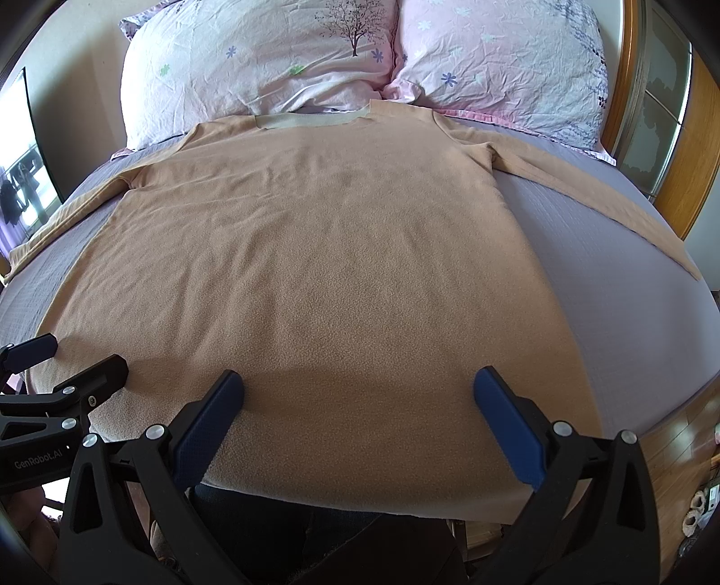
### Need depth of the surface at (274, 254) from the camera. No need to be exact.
About 0.18 m.

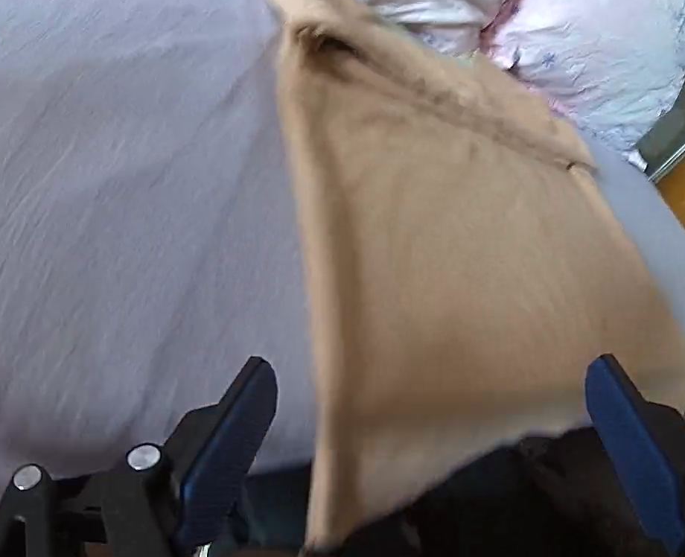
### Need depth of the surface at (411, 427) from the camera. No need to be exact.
About 0.17 m.

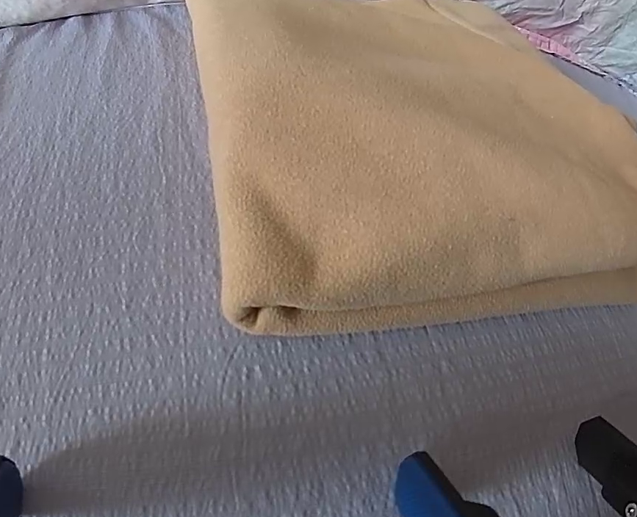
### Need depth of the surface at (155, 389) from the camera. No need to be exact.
About 0.12 m.

